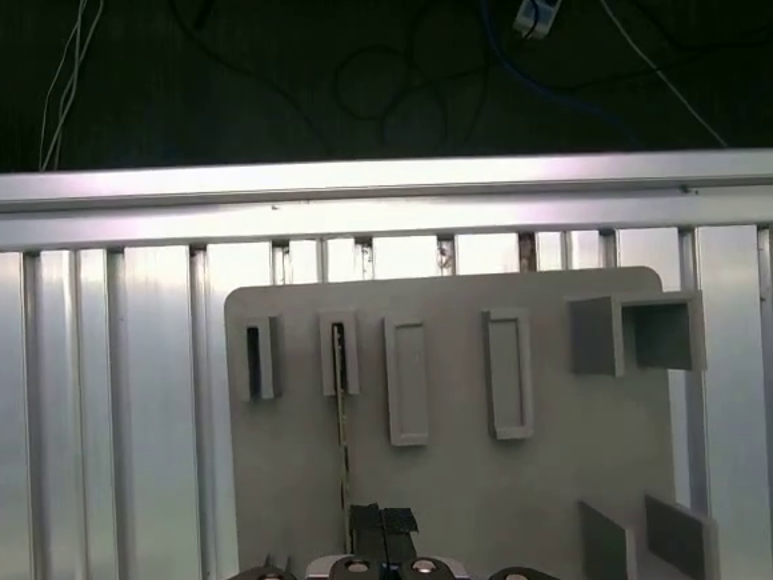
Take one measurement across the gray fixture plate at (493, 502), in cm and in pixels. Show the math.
Real size ≈ 20.7 cm
Edge pixels: (233, 444), (670, 422)
Size in pixels = √((670 - 233)² + (444 - 422)²) = 438 px
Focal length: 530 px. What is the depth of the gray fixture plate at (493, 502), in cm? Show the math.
Distance = focal length × real size / size in pixels = 530 × 20.7 / 438 = 25.0 cm
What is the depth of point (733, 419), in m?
0.257
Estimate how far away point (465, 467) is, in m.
0.246
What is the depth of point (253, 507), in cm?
24.4
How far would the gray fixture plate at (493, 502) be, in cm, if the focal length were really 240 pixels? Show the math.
Distance = focal length × real size / size in pixels = 240 × 20.7 / 438 = 11.3 cm
